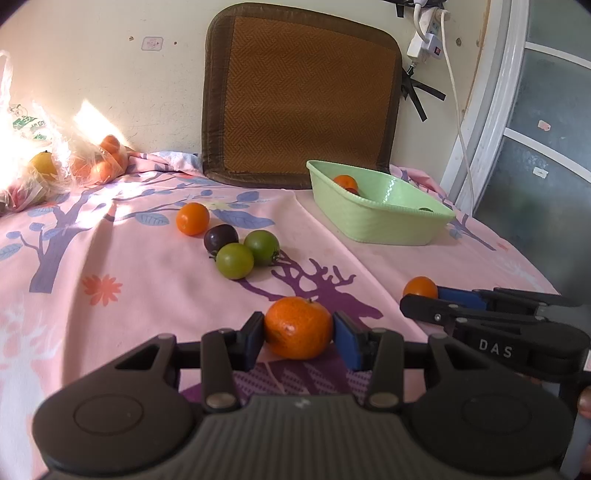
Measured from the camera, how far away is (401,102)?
0.521 metres

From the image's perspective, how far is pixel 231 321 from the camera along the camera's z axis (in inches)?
6.69

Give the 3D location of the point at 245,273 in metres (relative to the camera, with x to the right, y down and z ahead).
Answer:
(-0.042, 0.014, 0.200)

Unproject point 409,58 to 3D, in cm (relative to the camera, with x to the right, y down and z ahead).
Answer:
(23.0, -42.2, 44.9)

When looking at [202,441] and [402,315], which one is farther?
[402,315]

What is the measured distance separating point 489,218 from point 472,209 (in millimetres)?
52

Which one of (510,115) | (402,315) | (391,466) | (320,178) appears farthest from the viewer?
(510,115)

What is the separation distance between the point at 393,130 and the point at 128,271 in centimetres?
55.8

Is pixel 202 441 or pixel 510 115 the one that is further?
pixel 510 115

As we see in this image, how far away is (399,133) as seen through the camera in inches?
22.42

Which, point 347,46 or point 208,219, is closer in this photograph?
point 208,219

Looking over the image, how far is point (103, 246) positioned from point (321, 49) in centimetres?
44.9

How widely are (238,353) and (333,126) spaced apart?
18.85 inches

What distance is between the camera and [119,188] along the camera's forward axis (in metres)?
0.293

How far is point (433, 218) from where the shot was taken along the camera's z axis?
0.301 meters

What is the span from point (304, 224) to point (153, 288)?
0.600 ft

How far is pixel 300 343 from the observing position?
0.428 feet

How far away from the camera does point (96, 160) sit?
0.296 metres

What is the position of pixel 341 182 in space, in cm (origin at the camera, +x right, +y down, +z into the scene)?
(5.7, -10.3, 38.7)

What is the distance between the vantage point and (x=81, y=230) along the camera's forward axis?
197mm

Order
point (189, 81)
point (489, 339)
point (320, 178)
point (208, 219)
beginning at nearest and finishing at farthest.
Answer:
point (489, 339) → point (208, 219) → point (320, 178) → point (189, 81)

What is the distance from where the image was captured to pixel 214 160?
434 mm

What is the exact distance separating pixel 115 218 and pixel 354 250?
25.3 cm
